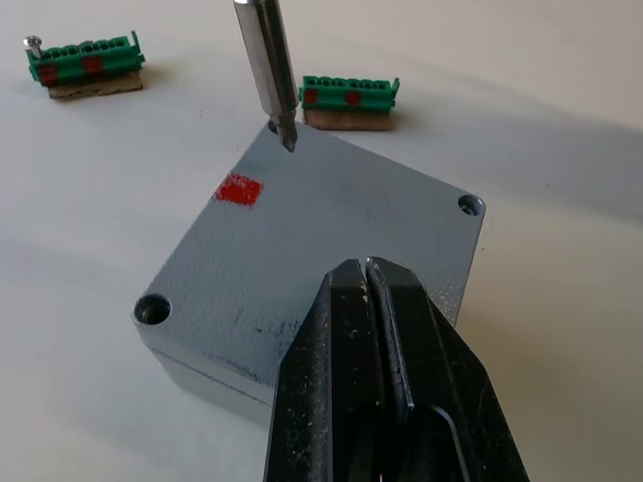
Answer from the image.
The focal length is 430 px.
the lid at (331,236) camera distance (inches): 4
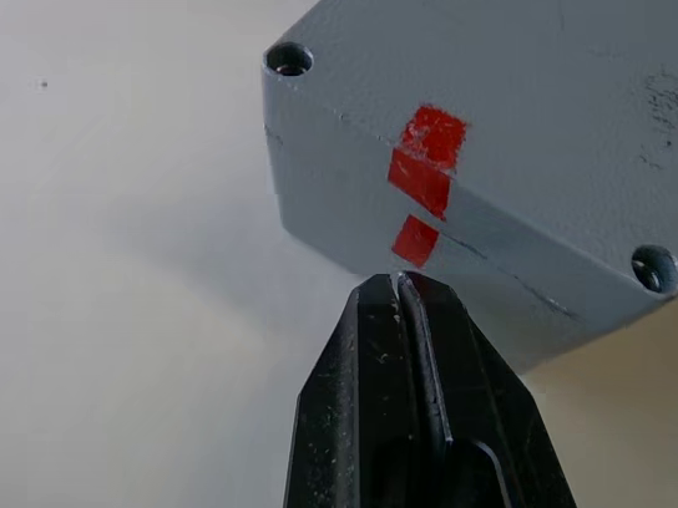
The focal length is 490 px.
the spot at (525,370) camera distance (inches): 4
